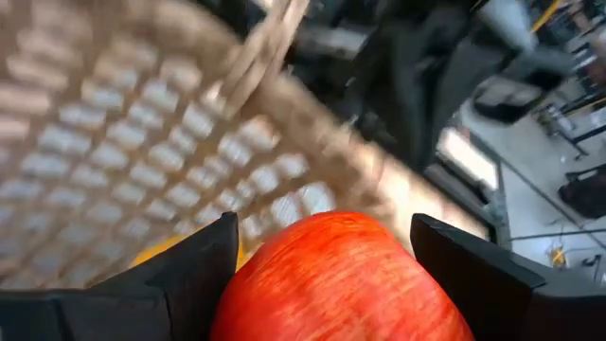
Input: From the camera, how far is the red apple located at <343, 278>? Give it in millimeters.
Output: ~77 mm.
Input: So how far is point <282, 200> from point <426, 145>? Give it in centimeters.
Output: ~9.0 cm.
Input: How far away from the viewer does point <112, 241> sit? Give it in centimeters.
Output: ~21.3 cm.
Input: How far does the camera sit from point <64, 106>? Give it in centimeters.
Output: ~15.6 cm.
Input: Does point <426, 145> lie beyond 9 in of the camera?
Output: No.
